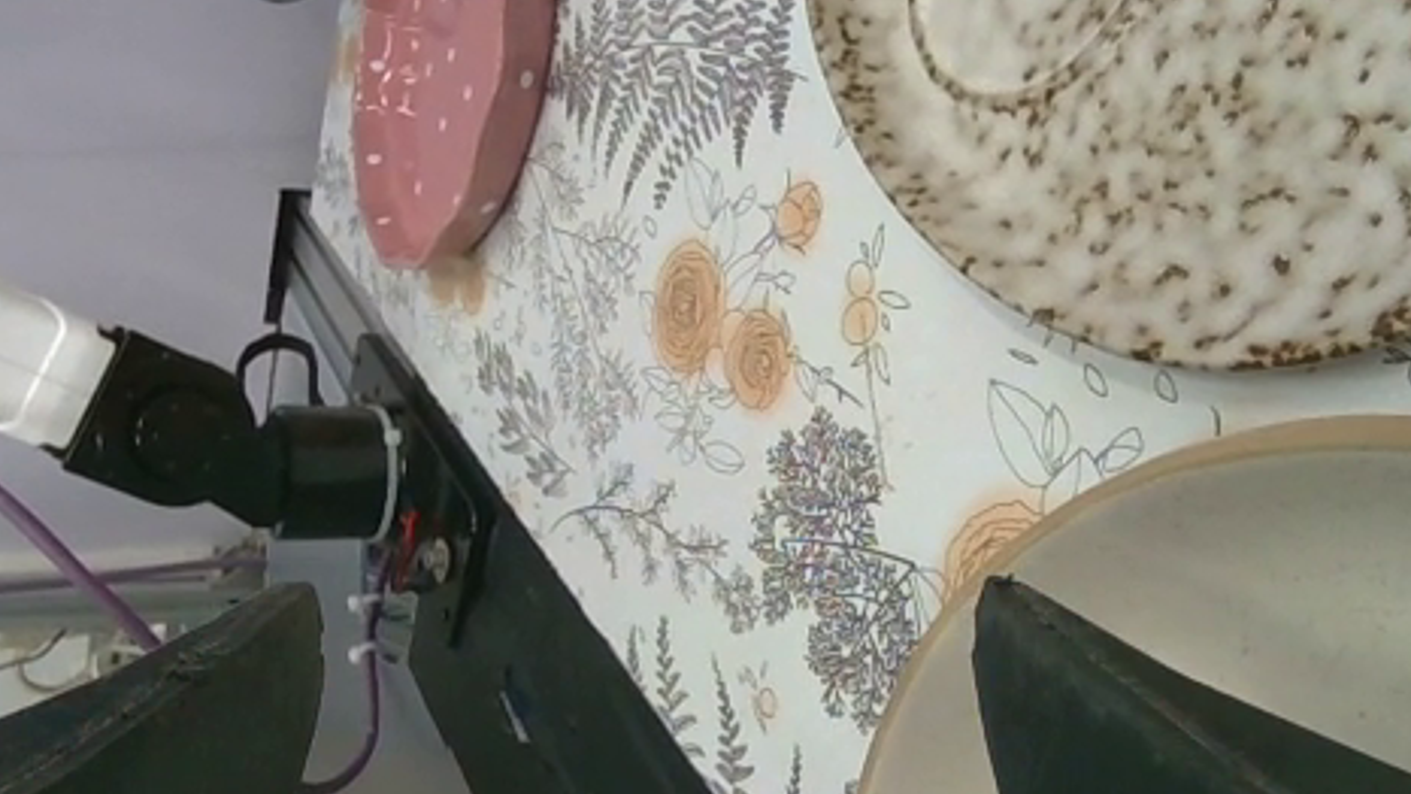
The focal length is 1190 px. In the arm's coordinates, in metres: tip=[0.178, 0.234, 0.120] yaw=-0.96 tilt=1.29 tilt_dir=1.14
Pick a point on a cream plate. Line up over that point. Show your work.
Cream plate: pixel (1400, 583)
Where the gripper would land: (1186, 598)
Gap right in the image ≈ 0.047 m
Gap up in the image ≈ 0.003 m
Image right, in the arm's axes = (cos(yaw), sin(yaw)) = (cos(-0.96), sin(-0.96)) = (0.574, -0.819)
Image up, in the arm's axes = (-sin(yaw), cos(yaw)) = (0.819, 0.574)
Move = gap right · image right + gap up · image up = 0.047 · (0.574, -0.819) + 0.003 · (0.819, 0.574) = (0.029, -0.037) m
Target = tip + move = (0.178, 0.234) + (0.029, -0.037) = (0.207, 0.197) m
Length of the move = √(0.029² + (-0.037)²) = 0.047 m
Lined up before the move (within 0.02 m)? 0.047 ≥ 0.02, so no
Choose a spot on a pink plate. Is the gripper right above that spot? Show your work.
Pink plate: pixel (458, 22)
Where the gripper would land: (1186, 598)
Gap right in the image ≈ -0.330 m
Gap up in the image ≈ 0.237 m
Image right, in the arm's axes = (cos(yaw), sin(yaw)) = (cos(-0.96), sin(-0.96)) = (0.574, -0.819)
Image up, in the arm's axes = (-sin(yaw), cos(yaw)) = (0.819, 0.574)
Move = gap right · image right + gap up · image up = -0.330 · (0.574, -0.819) + 0.237 · (0.819, 0.574) = (0.005, 0.406) m
Target = tip + move = (0.178, 0.234) + (0.005, 0.406) = (0.183, 0.640) m
Length of the move = √(0.005² + 0.406²) = 0.406 m
Lined up (within 0.02 m)? 0.406 ≥ 0.02, so no
